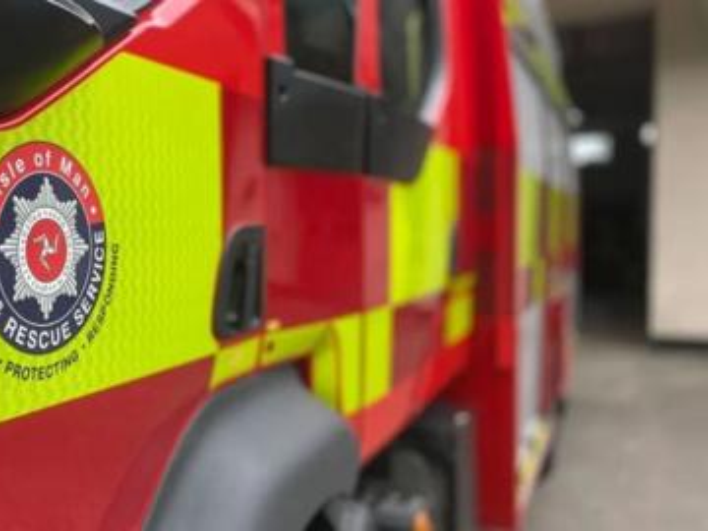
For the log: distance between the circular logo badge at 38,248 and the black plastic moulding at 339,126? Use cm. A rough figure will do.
About 106cm apart.
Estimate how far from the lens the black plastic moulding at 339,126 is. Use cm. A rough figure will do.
Its depth is about 309cm.
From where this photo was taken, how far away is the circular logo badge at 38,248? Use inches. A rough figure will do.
It's roughly 87in from the lens.
